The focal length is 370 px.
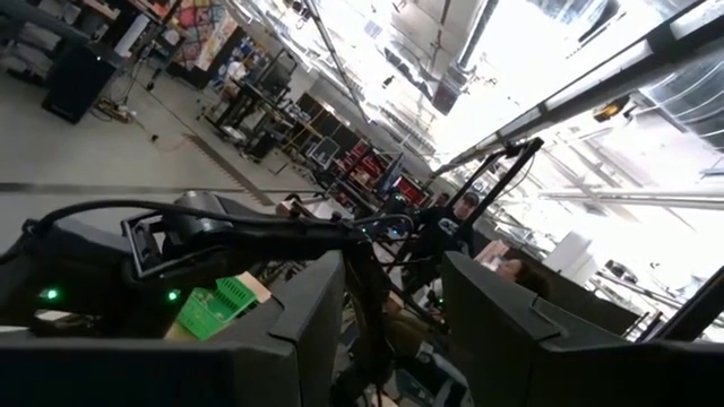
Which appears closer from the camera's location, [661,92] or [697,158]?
[661,92]

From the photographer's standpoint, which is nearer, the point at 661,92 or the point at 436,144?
the point at 661,92

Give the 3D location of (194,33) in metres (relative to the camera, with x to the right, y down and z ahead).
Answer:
(-2.367, -2.409, 5.052)

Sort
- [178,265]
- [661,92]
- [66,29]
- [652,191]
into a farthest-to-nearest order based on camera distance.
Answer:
[652,191]
[66,29]
[661,92]
[178,265]

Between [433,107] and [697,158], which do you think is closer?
[697,158]

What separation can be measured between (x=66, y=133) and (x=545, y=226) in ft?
16.580

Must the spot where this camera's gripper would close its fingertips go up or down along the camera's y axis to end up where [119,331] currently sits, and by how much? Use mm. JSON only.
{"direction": "down", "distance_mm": 83}

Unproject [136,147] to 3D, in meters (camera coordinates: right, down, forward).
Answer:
(-2.069, -0.536, 3.300)

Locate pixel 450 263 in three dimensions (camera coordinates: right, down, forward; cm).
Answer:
(2.3, 1.5, 9.8)

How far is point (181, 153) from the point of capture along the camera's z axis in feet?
12.899

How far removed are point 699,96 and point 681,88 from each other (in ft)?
0.316

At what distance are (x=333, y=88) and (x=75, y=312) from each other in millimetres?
5269

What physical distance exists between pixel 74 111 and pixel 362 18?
351.1 centimetres

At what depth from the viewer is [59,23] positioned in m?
2.802

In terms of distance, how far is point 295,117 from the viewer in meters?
5.300

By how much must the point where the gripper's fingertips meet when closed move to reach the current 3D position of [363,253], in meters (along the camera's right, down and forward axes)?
(-0.011, 0.039, 0.343)

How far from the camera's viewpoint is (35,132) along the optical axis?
239.3 cm

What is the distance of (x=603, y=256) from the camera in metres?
4.376

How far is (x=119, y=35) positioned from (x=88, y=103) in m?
1.073

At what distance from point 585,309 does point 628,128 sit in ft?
5.533

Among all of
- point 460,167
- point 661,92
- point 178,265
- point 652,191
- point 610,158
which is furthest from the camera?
point 460,167

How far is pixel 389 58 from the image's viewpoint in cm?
495.1

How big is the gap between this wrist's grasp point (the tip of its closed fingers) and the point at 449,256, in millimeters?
16

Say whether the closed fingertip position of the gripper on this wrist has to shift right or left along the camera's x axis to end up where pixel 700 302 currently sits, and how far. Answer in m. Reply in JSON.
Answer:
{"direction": "right", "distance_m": 0.571}

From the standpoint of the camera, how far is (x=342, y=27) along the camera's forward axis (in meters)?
5.091

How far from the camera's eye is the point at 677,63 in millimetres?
1575

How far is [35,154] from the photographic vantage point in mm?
2214
